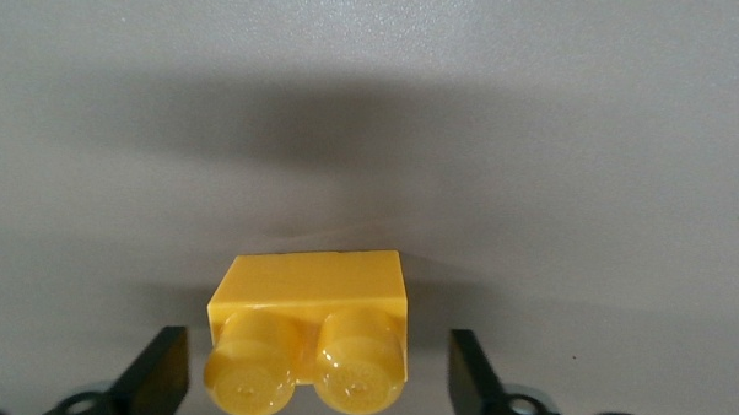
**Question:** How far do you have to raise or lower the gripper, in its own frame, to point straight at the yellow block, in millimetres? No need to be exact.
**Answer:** 16 mm up

